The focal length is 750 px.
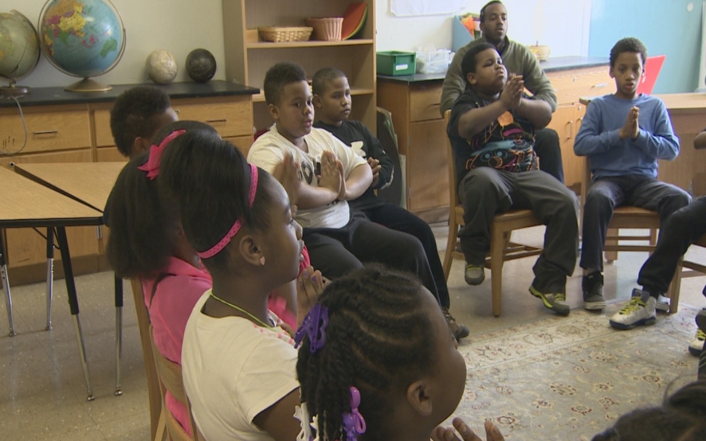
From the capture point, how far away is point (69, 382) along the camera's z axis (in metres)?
2.65

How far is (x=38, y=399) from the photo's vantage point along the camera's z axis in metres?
2.53

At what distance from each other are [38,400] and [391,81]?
270cm

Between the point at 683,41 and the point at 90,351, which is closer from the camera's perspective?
the point at 90,351

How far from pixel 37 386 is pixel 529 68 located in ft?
9.01

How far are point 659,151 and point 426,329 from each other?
269cm

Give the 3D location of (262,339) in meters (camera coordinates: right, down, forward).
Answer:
(-0.14, 0.18, 1.13)

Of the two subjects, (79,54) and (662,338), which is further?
(79,54)

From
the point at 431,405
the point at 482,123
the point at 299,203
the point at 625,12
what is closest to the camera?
the point at 431,405

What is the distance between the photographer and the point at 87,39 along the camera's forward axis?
363cm

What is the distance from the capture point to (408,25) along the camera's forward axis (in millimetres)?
4887

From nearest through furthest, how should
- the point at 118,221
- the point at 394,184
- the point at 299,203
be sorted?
the point at 118,221 < the point at 299,203 < the point at 394,184

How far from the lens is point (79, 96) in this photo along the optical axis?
140 inches

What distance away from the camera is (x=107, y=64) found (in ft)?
12.4

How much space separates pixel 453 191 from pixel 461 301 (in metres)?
0.50

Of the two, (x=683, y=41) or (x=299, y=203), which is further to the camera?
(x=683, y=41)

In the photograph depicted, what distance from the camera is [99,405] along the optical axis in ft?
8.20

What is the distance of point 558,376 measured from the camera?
2.63 meters

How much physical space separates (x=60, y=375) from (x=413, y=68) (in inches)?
106

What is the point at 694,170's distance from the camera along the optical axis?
419 centimetres

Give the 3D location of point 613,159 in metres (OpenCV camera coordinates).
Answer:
(1.16, -0.27, 3.35)

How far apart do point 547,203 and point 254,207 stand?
7.12 feet

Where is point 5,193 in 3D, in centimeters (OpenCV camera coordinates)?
(-118, -9, 254)
